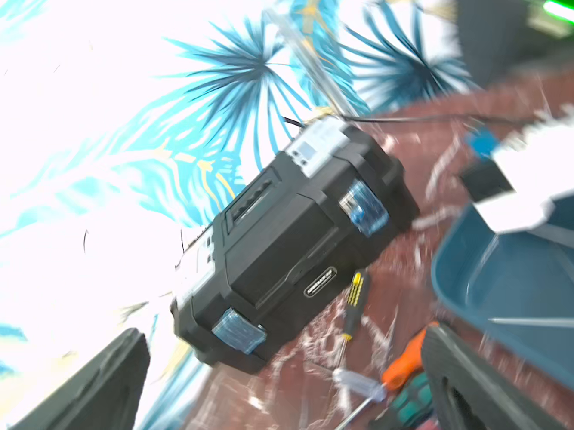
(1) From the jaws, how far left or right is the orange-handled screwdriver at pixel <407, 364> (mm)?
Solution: right by 142
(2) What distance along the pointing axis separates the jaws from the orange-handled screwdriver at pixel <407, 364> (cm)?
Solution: 14.2
